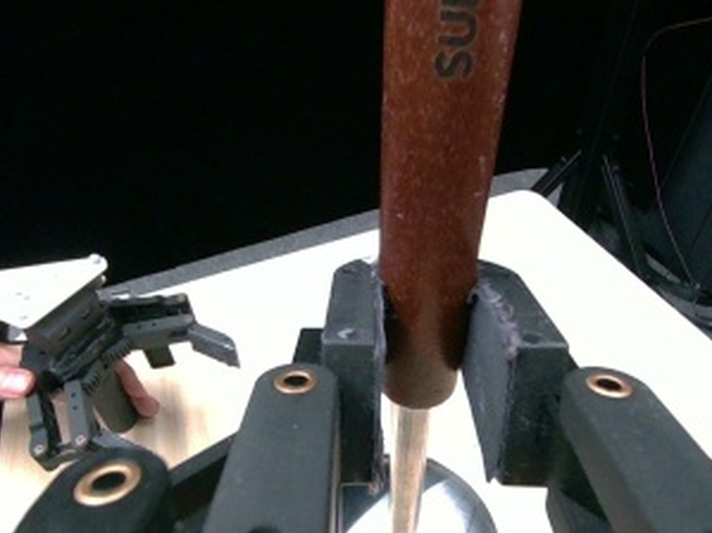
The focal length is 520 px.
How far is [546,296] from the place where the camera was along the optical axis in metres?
0.499

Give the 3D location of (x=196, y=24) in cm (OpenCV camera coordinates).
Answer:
(-21.9, -33.3, 71.3)

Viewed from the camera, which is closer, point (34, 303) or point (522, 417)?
point (522, 417)

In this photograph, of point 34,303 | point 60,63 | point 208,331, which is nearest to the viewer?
point 34,303

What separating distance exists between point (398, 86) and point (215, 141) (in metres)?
0.808

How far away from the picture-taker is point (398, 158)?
0.248 feet

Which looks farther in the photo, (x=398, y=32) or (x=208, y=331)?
(x=208, y=331)

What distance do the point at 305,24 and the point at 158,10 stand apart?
209 millimetres

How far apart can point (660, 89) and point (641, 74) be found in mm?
54

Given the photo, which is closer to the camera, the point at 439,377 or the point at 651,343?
the point at 439,377

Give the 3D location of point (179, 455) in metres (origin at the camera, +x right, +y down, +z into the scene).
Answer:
(-0.135, 0.145, 0.401)

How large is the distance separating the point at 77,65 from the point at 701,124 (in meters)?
1.200

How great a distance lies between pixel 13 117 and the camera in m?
0.686

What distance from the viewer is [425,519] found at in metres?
0.349

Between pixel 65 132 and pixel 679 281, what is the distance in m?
1.359

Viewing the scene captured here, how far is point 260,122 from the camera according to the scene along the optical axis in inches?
33.07

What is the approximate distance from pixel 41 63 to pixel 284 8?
0.329m

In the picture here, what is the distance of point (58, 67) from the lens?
673 mm

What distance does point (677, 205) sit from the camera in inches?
47.99

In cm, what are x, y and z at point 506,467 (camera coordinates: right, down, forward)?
(2.3, 3.1, 7.8)

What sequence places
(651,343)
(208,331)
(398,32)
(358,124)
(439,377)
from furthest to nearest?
(358,124)
(651,343)
(208,331)
(439,377)
(398,32)

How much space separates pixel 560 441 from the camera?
0.071 metres

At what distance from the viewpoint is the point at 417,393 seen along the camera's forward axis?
0.104 meters
